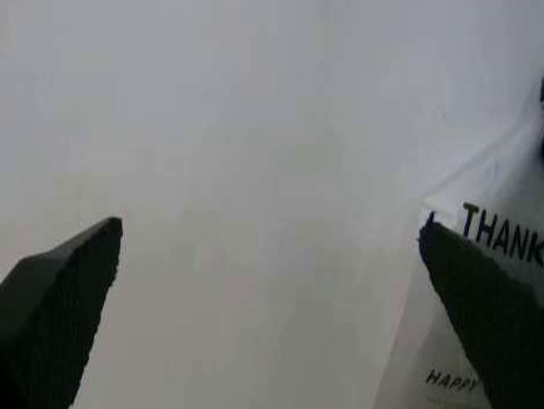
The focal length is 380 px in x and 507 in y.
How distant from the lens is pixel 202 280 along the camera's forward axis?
0.543 metres

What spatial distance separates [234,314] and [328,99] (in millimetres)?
257

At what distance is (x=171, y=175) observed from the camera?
0.531 meters

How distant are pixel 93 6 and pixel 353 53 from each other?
357mm

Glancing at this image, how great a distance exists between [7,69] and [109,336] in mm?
338

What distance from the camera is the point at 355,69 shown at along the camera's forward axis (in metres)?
0.495

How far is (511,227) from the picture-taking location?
1.516ft

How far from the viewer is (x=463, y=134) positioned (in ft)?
1.608

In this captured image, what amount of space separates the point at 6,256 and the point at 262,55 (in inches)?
18.46

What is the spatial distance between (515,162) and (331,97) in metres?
0.215

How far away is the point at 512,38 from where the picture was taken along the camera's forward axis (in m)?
0.475

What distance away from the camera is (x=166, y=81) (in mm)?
518

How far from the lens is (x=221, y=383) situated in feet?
1.826

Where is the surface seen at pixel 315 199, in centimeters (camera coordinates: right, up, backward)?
(5.8, 0.4, -51.6)

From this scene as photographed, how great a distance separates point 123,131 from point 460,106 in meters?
0.443

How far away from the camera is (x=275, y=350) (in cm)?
54.3

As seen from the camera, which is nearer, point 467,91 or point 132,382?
point 467,91

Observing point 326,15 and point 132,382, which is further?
point 132,382

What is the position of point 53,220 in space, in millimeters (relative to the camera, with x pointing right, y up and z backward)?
(-337, -19, -557)

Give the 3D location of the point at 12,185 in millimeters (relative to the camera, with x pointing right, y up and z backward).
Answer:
(-405, 23, -558)
